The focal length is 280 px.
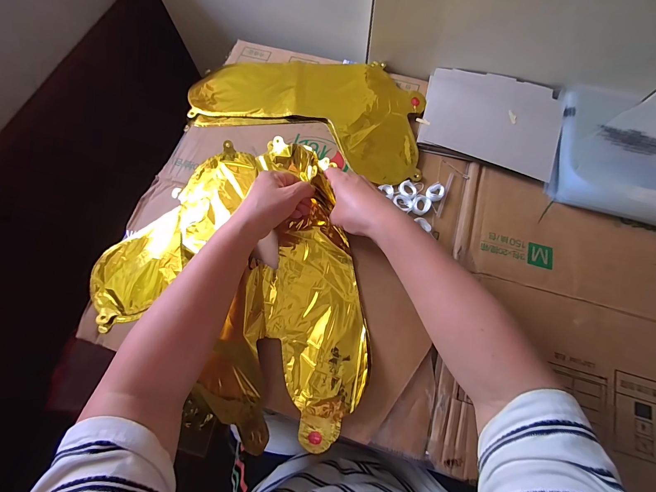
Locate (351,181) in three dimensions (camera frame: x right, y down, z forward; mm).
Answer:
(28, -79, 344)

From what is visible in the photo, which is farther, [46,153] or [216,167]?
[46,153]

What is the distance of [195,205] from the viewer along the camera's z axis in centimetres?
43.1

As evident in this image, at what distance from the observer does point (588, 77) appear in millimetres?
461

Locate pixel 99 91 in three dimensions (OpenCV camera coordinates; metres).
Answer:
(-0.503, -0.340, 0.625)

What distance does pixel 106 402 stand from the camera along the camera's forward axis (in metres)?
0.252

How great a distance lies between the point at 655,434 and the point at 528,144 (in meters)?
0.413

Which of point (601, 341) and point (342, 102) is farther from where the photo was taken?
point (342, 102)

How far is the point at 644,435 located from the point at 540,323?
166 mm

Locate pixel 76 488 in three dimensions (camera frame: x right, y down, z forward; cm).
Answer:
(-17.8, 17.2, 20.1)

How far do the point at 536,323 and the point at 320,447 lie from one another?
12.58 inches

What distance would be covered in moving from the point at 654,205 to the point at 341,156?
1.869 feet

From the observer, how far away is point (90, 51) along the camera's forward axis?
604mm

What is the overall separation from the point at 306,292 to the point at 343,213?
0.126 metres

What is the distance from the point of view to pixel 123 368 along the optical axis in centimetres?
26.1

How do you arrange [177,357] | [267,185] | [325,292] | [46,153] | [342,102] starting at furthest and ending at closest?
1. [46,153]
2. [342,102]
3. [325,292]
4. [267,185]
5. [177,357]

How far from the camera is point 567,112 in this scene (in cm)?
46.6

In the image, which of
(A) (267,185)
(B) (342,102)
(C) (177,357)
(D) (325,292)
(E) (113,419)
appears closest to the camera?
(E) (113,419)

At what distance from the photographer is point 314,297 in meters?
0.390

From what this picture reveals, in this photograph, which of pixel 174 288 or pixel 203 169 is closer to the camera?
pixel 174 288

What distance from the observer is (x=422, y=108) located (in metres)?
0.479

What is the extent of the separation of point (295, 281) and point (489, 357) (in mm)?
244

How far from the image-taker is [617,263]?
0.403 metres
